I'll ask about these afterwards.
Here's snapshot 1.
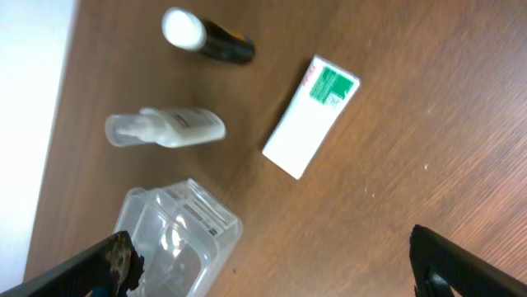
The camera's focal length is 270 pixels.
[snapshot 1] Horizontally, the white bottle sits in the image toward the left.
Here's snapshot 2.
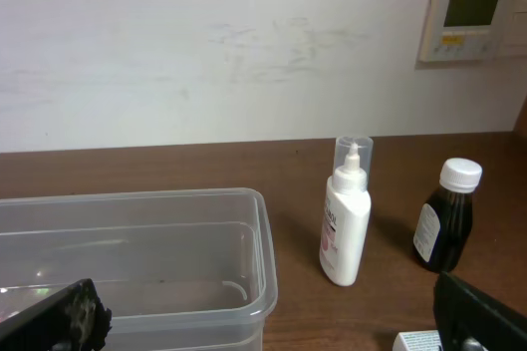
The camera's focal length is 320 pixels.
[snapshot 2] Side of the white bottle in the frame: right.
